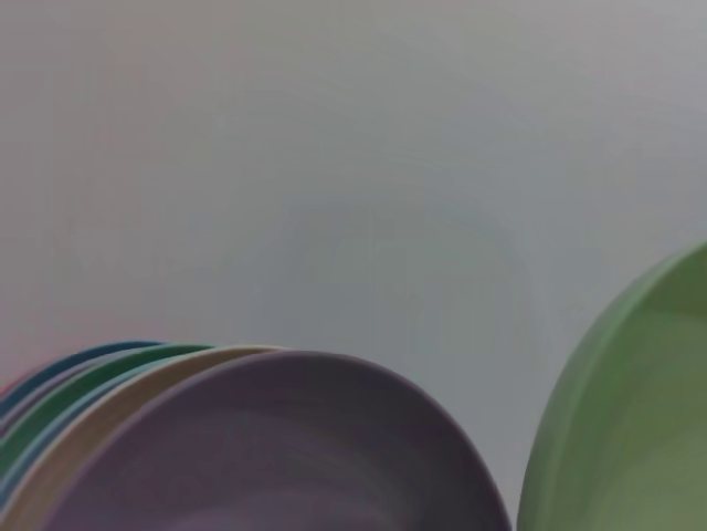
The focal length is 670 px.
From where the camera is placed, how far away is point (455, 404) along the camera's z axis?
48.5cm

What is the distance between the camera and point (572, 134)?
546mm

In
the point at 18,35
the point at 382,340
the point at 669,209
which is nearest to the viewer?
the point at 18,35

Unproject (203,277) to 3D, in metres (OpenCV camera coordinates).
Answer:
(-0.090, 0.006, 0.428)

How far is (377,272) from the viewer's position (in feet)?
1.544

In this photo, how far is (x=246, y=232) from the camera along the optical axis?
1.445ft

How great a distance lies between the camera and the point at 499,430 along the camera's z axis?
19.60 inches

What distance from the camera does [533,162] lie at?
0.529 meters

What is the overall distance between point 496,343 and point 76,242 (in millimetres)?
299

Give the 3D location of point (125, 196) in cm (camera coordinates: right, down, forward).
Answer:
(-13.4, -4.4, 41.2)

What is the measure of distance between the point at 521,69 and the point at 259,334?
294 mm

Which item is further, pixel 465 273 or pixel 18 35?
pixel 465 273

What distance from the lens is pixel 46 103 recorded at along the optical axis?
39.4cm

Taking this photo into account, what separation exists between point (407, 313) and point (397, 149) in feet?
0.387

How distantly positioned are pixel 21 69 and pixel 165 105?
0.268 ft

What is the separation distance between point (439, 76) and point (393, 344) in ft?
0.661

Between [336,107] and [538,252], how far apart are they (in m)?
0.193

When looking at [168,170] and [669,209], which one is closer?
[168,170]

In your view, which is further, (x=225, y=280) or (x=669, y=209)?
(x=669, y=209)

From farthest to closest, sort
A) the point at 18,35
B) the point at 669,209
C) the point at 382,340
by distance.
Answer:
1. the point at 669,209
2. the point at 382,340
3. the point at 18,35

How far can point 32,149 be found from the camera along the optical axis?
38.9 centimetres

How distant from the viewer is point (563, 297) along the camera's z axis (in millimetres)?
530

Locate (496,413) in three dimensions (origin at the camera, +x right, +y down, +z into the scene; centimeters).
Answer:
(11.1, 10.7, 49.8)
